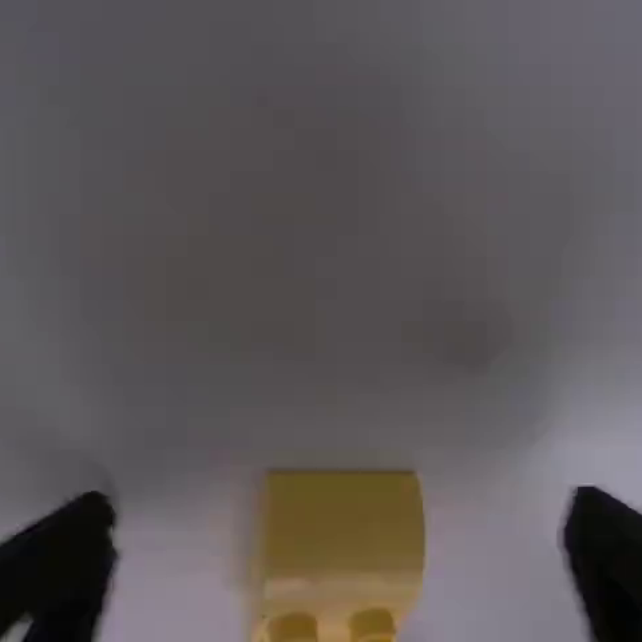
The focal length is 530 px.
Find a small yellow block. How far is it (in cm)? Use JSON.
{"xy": [340, 542], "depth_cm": 10.0}
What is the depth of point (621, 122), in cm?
7.1
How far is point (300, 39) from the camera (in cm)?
5.9
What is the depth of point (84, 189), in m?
0.07
